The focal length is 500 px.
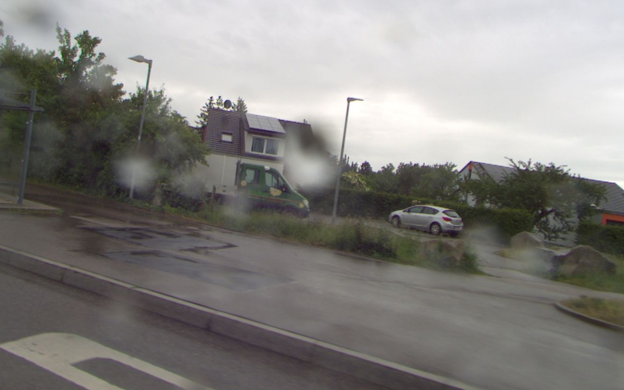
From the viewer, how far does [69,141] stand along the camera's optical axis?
58.0 ft

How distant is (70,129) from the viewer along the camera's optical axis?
57.3 ft

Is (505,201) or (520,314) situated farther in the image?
(505,201)

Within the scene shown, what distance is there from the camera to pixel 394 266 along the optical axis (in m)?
10.8

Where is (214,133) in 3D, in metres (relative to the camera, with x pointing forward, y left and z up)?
(41.53, 8.29, 5.05)

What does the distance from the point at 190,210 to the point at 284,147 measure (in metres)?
26.7

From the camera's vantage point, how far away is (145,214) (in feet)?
48.8

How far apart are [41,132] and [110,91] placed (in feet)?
12.4

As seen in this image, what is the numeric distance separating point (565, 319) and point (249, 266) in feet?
13.8

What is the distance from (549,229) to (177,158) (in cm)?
2502

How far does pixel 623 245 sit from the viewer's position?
29.3 m

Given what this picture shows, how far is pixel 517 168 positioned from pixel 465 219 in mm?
5906

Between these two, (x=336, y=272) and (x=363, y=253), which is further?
(x=363, y=253)

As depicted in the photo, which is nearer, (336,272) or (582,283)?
(336,272)

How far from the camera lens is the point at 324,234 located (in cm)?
1236

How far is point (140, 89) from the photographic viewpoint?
17.2m

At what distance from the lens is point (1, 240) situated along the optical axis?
654 centimetres

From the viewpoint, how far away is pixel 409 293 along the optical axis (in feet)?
23.4

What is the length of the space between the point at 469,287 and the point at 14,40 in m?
46.1

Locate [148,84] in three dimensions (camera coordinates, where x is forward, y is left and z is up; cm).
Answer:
(1548, 529, 342)

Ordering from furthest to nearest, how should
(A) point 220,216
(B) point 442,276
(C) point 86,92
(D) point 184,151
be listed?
1. (D) point 184,151
2. (C) point 86,92
3. (A) point 220,216
4. (B) point 442,276

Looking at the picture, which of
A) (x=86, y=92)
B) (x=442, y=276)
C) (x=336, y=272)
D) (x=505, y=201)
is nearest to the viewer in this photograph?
(x=336, y=272)

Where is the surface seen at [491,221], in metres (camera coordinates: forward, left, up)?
(28.58, -9.69, -1.39)
